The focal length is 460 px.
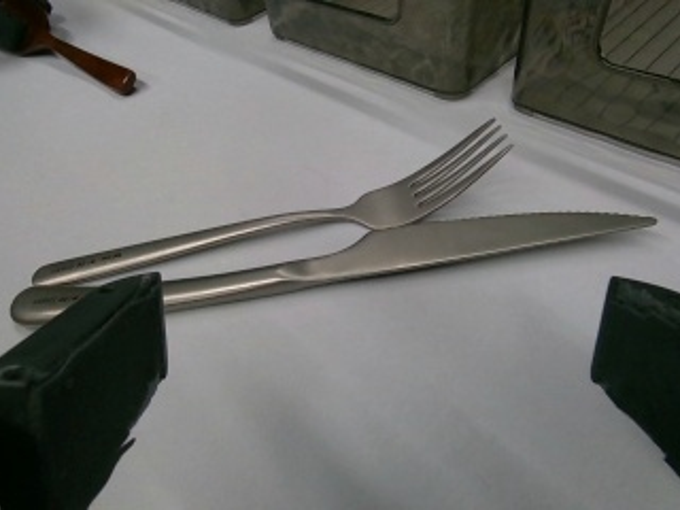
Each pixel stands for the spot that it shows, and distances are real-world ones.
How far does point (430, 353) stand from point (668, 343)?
74 mm

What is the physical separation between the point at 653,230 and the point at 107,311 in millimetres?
170

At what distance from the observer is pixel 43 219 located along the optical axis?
21.3 centimetres

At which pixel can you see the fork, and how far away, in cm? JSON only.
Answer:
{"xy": [307, 222], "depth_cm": 18.4}

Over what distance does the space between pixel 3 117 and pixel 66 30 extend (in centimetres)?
12.4

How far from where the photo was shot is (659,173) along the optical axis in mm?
176

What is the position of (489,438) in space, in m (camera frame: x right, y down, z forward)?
(0.040, 0.049, 0.124)

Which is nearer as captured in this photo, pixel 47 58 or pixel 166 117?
pixel 166 117

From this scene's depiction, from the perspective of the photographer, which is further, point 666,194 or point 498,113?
point 498,113

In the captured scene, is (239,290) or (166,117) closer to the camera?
(239,290)

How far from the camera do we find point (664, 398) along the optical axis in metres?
0.075

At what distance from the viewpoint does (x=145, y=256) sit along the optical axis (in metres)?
0.183

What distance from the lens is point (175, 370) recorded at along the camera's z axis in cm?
15.1

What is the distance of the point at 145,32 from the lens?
338 mm

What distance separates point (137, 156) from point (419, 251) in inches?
6.26

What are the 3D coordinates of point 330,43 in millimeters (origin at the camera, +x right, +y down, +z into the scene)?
(-6, -121, 263)

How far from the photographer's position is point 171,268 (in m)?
0.180

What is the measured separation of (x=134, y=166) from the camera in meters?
0.229
